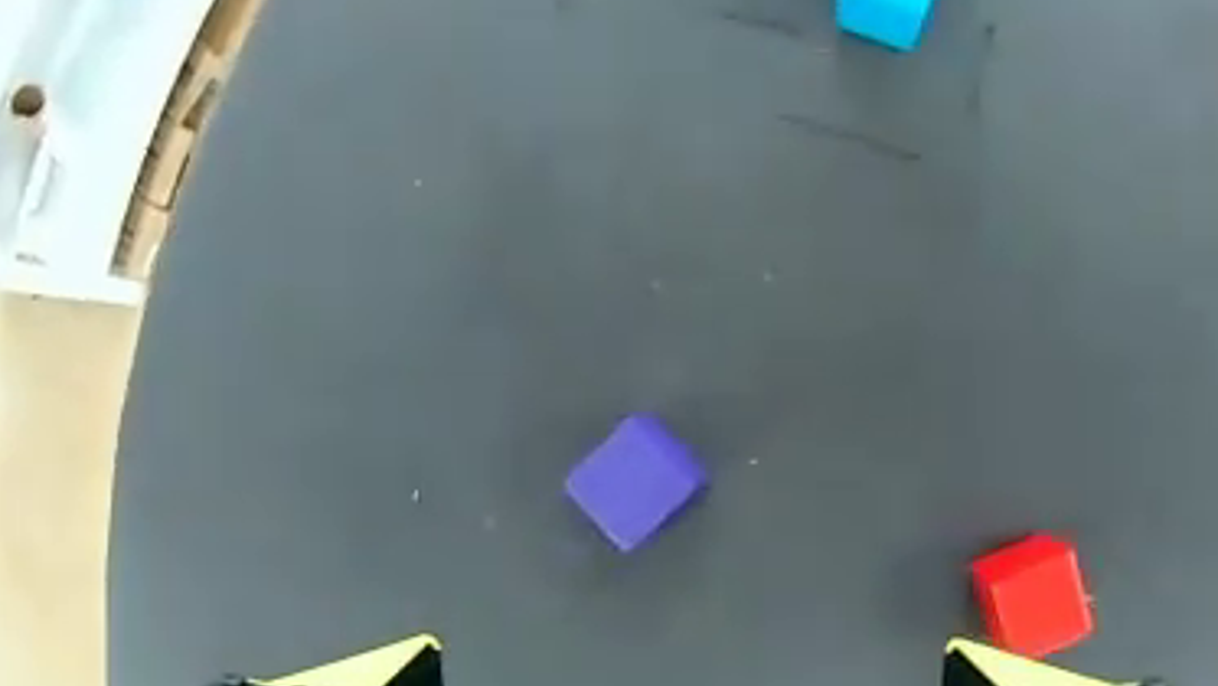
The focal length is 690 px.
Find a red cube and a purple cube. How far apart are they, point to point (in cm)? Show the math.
Red cube: pixel (1033, 599), depth: about 18.8 cm
Purple cube: pixel (641, 475), depth: about 20.6 cm
Offset in the image plane: about 12.7 cm
Depth offset = 20.6 - 18.8 = 1.8 cm
Distance = sqrt(offset in the image plane^2 + depth offset^2) = sqrt(12.7^2 + 1.8^2) = 12.8 cm
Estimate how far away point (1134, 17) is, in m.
0.21
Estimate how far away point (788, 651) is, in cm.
22.9
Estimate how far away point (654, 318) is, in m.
0.24
